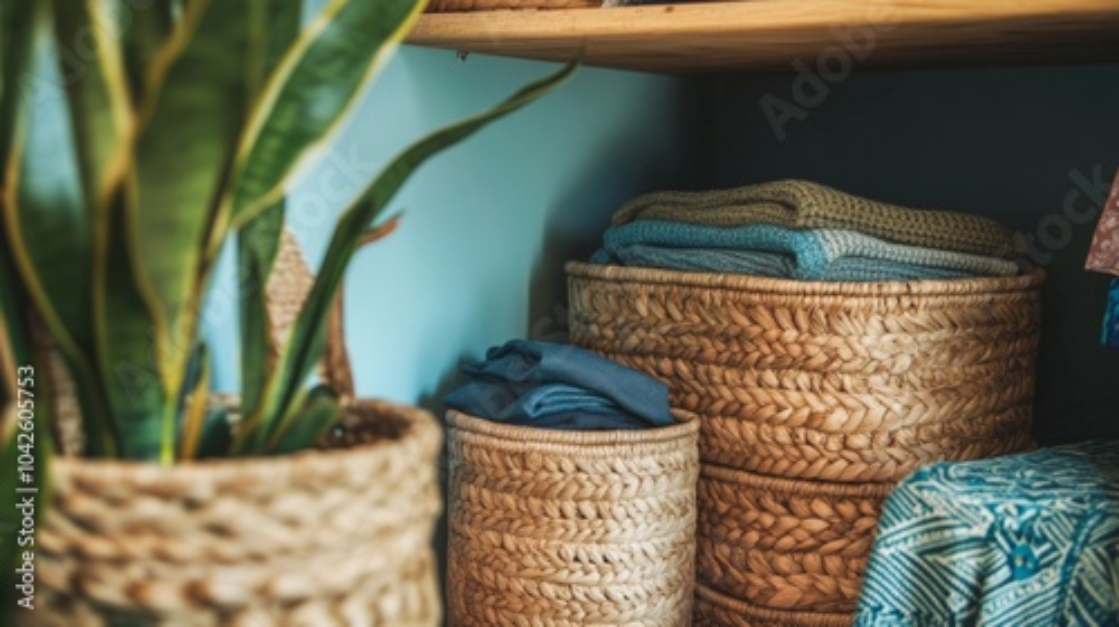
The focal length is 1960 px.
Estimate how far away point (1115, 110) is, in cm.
173.3
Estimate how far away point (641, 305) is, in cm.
163.5
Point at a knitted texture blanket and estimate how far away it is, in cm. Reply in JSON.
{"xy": [784, 251], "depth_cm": 159.3}
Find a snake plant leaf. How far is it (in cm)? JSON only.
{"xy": [354, 234], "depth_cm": 114.2}
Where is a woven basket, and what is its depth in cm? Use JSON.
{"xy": [826, 366], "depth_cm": 156.0}
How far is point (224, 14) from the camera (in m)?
1.04
